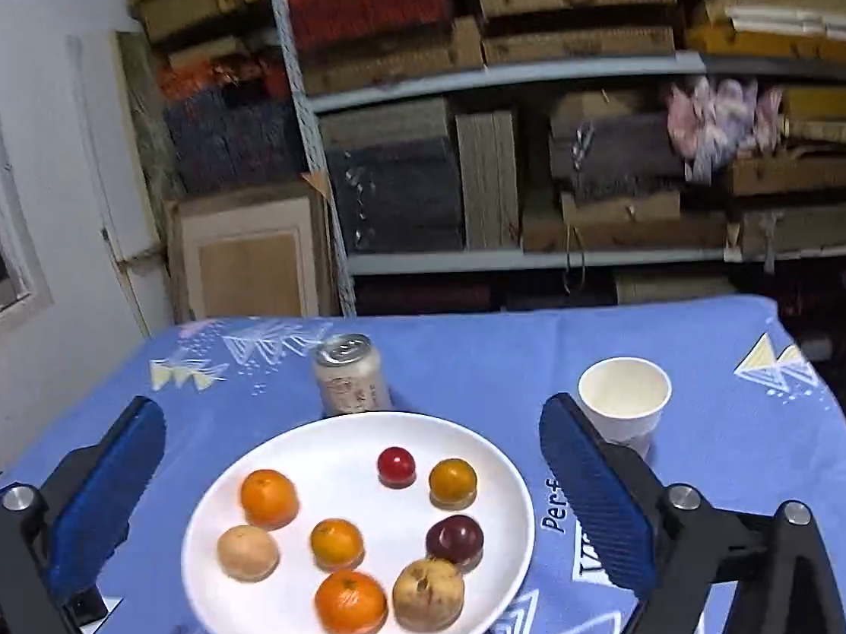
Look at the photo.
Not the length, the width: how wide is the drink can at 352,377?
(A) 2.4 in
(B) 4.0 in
A

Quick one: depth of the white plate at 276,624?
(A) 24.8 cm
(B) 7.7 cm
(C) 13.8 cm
A

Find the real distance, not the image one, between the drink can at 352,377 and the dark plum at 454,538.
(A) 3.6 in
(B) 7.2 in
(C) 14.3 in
B

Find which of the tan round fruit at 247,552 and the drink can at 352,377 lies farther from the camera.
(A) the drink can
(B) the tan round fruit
A

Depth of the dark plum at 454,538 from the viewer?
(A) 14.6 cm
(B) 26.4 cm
B

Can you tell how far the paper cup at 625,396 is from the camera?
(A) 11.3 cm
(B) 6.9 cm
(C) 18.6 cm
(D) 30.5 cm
D

